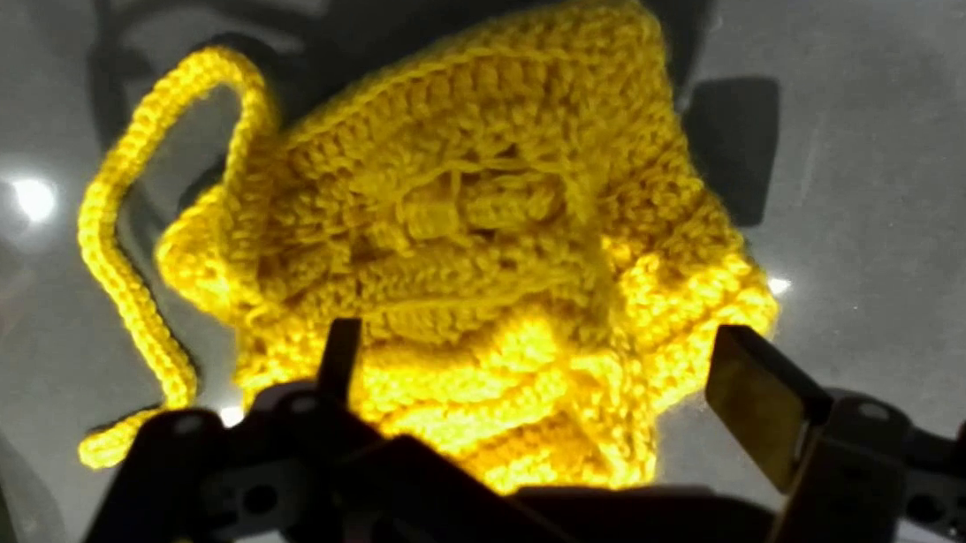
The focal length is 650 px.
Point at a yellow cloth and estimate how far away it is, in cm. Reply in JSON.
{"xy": [480, 209], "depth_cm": 18.3}
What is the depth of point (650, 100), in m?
0.180
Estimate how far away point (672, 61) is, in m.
0.202
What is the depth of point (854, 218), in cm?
21.1
